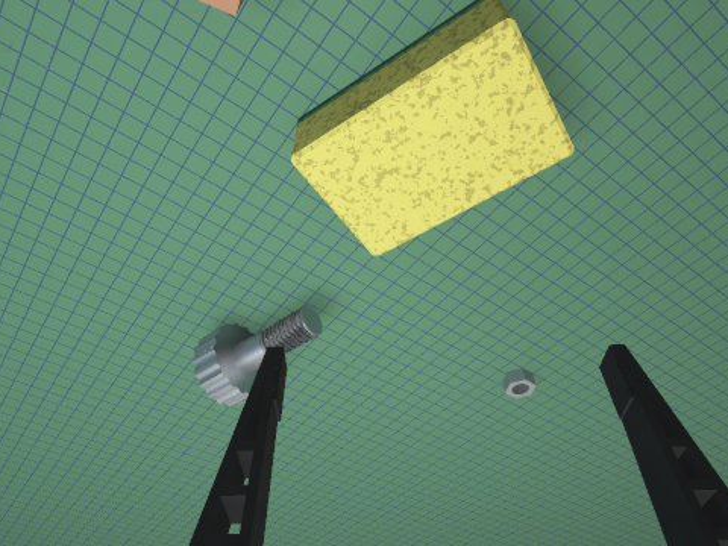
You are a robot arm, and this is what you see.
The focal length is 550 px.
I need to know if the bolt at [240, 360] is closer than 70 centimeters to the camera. Yep
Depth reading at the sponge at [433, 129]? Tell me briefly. Looks like 22.7 centimeters.
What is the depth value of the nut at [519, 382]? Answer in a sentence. It's about 38.5 centimeters away.
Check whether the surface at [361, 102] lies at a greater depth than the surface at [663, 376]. Nope
